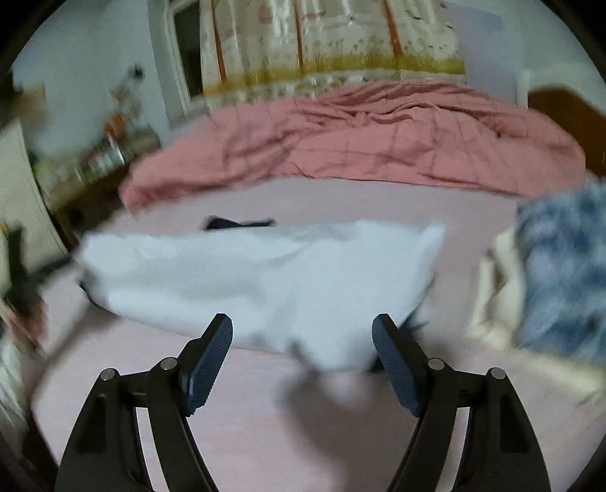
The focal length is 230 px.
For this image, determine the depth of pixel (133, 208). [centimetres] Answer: 68.9cm
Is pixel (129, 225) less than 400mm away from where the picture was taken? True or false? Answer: False
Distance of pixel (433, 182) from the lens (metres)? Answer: 0.445m
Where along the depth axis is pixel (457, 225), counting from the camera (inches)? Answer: 12.8in
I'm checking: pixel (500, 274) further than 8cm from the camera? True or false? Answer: True
